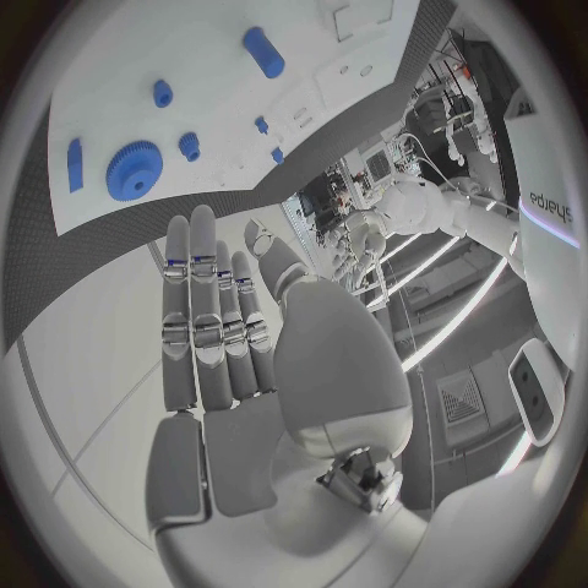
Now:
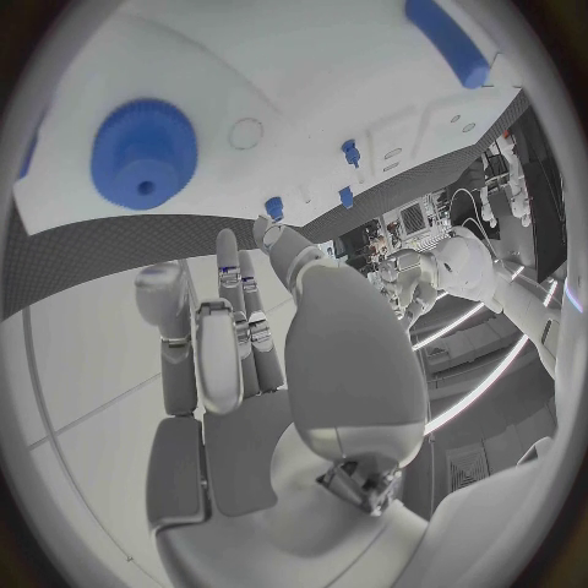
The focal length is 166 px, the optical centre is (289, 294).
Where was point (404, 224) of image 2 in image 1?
[372, 173]
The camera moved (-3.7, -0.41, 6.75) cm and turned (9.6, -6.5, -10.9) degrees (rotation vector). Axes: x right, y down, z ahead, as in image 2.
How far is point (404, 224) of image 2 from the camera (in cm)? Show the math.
Match in image 1: (372, 173)
Lens distortion: too large to triangulate
Estimated depth ≈ 246.1 cm
